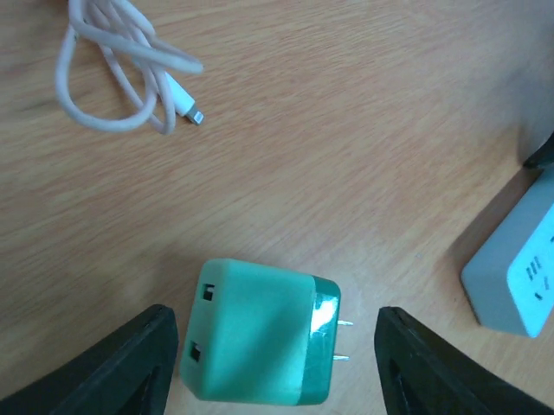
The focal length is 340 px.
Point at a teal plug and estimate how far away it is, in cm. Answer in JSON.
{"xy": [260, 337], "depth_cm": 9.9}
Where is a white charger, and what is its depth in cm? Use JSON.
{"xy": [508, 277], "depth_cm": 17.6}
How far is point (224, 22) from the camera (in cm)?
13.9
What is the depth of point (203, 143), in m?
0.127
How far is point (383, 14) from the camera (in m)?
0.197
